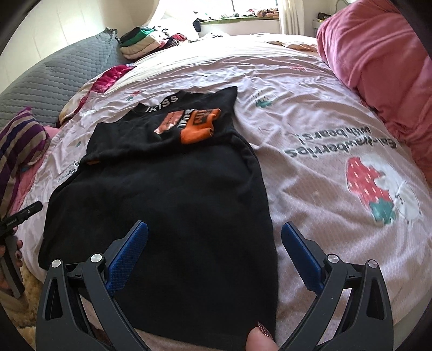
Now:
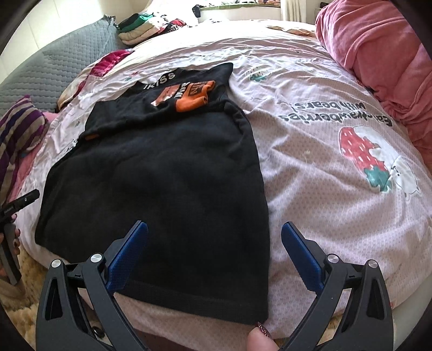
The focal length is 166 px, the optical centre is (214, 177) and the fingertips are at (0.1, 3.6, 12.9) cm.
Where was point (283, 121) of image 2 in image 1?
[292, 159]
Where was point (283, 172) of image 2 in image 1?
[292, 217]
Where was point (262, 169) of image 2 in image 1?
[271, 213]
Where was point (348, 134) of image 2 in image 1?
[354, 165]
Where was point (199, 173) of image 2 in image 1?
[208, 218]
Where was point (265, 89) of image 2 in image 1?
[271, 117]
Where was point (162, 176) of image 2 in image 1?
[169, 220]
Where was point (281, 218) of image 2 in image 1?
[289, 264]
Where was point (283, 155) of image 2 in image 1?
[292, 199]
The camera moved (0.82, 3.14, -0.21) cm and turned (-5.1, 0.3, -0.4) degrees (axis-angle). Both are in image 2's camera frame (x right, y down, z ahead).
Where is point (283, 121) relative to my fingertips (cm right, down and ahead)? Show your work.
Match in image 1: (292, 159)
Lens distortion: too large to triangulate
Depth ≈ 17.6 cm
Right of the camera ≈ 8.1 cm
Down from the camera ≈ -6.6 cm
Offset = (right, down, depth) - fingertips = (8.1, -6.6, 17.6) - (0.1, 3.6, 12.9) = (8.0, -10.2, 4.7) cm
If I closed now, would that point be between the fingertips? no
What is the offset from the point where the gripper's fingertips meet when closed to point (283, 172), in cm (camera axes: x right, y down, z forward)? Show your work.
Match in image 1: (292, 217)
Lens distortion: too large to triangulate
Depth ≈ 15.1 cm
Right of the camera ≈ 6.6 cm
Down from the camera ≈ -0.5 cm
Offset = (right, down, depth) - fingertips = (6.6, -0.5, 15.1) - (0.1, 3.6, 12.9) = (6.5, -4.1, 2.2) cm
If I closed now, would that point be between the fingertips? no
